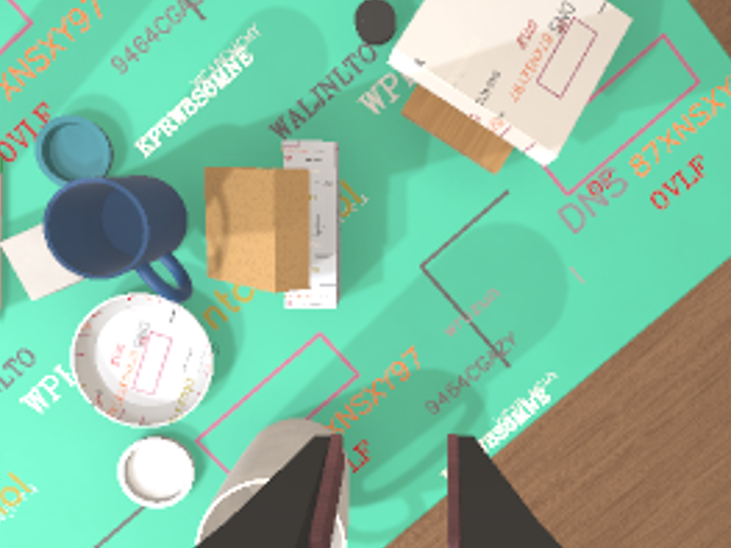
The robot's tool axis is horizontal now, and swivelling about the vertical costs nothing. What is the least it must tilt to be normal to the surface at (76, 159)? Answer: About 89°.
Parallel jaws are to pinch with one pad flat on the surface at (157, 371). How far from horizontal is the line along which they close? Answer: About 90°.
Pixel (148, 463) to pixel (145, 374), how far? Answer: About 3.0 in.
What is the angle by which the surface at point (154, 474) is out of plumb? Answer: About 90°.
